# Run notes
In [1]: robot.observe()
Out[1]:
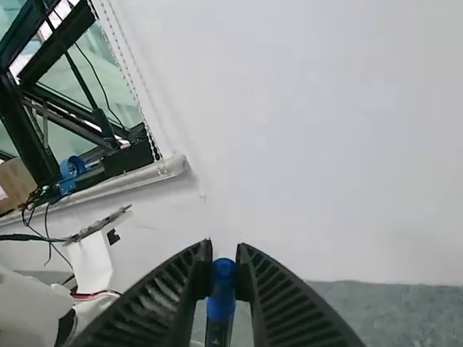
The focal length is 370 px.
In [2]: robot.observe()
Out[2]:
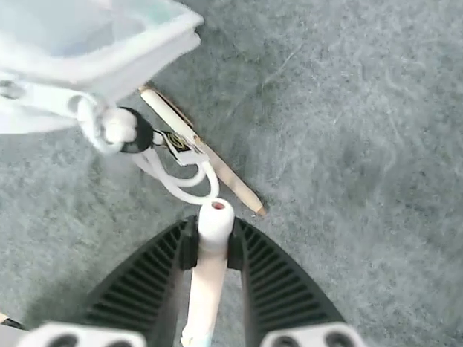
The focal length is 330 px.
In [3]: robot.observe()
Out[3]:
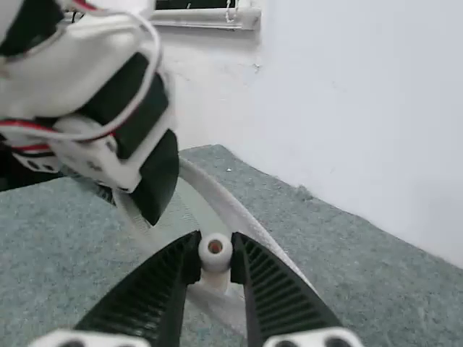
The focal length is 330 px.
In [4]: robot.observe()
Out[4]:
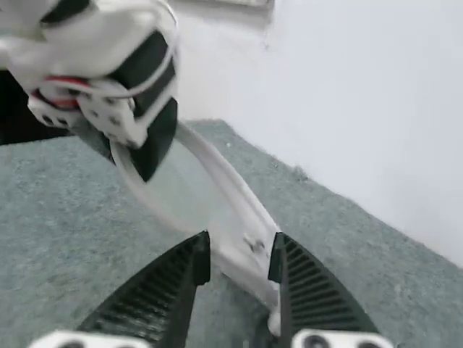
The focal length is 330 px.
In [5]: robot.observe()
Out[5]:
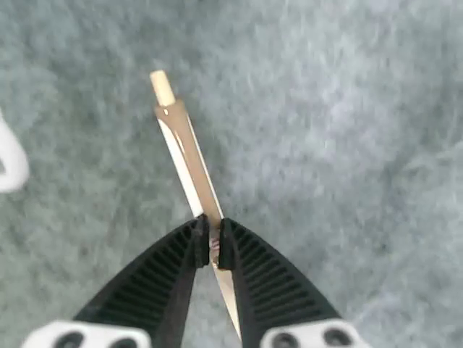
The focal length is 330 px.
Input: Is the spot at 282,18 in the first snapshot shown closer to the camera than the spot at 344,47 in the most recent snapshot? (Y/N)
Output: N
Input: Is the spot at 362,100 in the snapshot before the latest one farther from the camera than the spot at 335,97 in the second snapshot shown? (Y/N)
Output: Y
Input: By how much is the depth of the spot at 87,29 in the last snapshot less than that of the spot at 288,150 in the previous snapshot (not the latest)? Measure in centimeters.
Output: 44.8
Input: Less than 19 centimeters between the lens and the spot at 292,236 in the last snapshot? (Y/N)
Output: Y
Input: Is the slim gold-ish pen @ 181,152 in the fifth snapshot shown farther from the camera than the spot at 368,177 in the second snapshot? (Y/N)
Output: N
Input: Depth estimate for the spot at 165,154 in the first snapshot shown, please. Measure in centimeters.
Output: 73.9
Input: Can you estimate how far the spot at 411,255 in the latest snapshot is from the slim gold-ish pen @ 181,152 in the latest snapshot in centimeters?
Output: 10.4
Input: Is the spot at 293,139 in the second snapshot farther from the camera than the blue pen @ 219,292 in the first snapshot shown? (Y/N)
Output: Y
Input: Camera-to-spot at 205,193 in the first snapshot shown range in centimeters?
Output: 70.9
